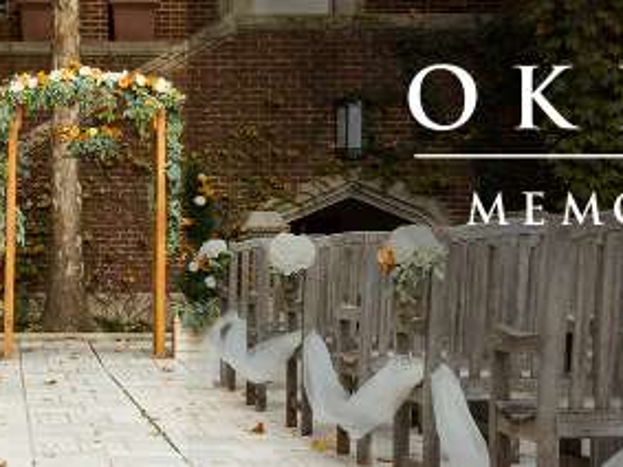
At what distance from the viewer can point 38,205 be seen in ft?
41.9

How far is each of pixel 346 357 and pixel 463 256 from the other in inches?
69.8

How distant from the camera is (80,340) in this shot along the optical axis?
11.6m

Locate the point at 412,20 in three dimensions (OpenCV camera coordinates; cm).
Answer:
(82, -175, 1344)

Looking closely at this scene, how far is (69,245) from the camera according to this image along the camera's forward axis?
39.2 ft

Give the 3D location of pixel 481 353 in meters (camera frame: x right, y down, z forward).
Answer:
(0.47, 0.34, 4.60)

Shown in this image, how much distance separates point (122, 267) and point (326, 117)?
213 centimetres

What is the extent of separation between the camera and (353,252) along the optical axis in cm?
664

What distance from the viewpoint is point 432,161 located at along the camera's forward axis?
44.5 feet

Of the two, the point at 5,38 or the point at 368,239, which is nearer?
the point at 368,239

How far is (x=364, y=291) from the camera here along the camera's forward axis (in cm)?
595

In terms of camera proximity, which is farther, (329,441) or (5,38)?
(5,38)

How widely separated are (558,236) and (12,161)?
6944mm

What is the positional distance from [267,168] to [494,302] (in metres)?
9.24

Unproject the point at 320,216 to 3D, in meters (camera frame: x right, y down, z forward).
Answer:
(0.07, -0.15, 14.89)

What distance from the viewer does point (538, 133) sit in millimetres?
13464

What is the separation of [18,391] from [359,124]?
5.98 m

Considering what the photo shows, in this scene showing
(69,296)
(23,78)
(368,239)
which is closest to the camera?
(368,239)

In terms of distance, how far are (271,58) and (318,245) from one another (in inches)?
231

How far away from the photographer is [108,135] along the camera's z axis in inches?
431

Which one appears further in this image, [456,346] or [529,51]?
[529,51]

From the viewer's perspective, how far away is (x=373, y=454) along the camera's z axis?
19.8 ft

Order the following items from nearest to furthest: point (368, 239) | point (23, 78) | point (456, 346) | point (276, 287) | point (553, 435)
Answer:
point (553, 435)
point (456, 346)
point (368, 239)
point (276, 287)
point (23, 78)
